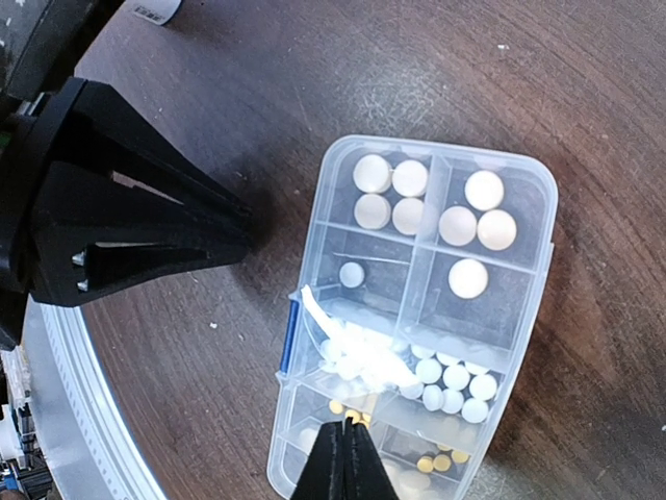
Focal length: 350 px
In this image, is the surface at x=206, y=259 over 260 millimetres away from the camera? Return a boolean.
false
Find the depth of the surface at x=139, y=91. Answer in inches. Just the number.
7.9
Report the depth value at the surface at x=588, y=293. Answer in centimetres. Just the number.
8.2
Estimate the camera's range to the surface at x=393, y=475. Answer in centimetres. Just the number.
10.3
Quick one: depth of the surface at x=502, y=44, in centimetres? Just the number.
9.3
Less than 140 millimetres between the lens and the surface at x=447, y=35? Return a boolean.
true
